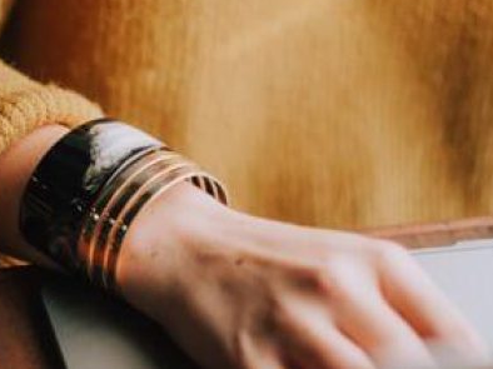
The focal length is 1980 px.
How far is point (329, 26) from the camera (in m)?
0.954
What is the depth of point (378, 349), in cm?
69.1
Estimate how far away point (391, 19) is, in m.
0.959
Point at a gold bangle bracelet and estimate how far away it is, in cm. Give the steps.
Position in the image: (115, 205)
Endpoints: (79, 258), (155, 150)
Span in the image = sqrt((155 - 79)**2 + (258 - 150)**2) = 132 px
True span ~ 4.9 cm
Depth = focal length * true span / span in the image = 1980 * 4.9 / 132 = 73.5 cm
